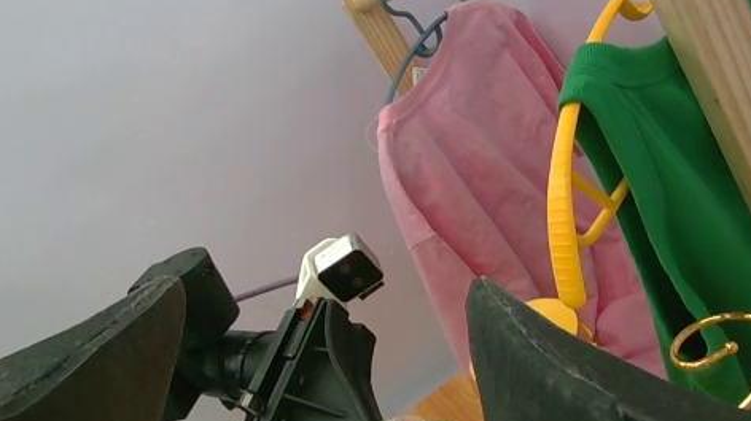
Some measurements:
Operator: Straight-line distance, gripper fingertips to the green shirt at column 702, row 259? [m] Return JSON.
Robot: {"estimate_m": 0.33}
